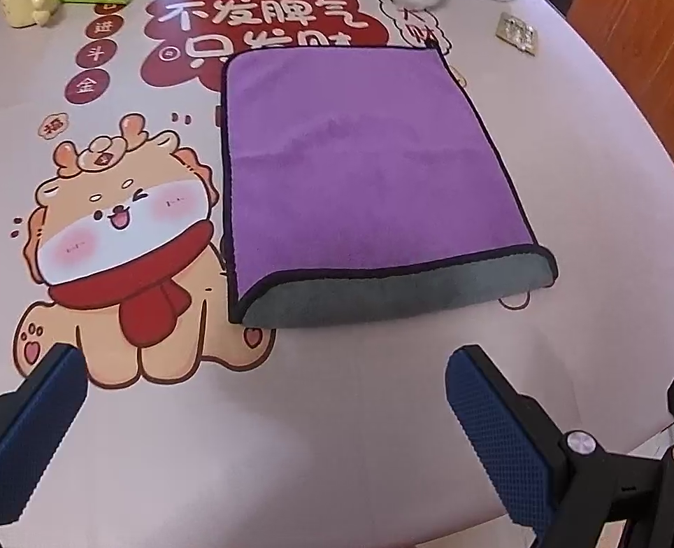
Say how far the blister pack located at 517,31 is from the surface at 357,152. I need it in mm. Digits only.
452
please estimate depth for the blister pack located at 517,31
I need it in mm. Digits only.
599
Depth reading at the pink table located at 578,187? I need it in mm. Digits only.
453
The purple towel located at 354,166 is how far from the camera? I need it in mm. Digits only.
396
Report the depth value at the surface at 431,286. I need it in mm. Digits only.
344
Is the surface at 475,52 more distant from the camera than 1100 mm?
Nope.
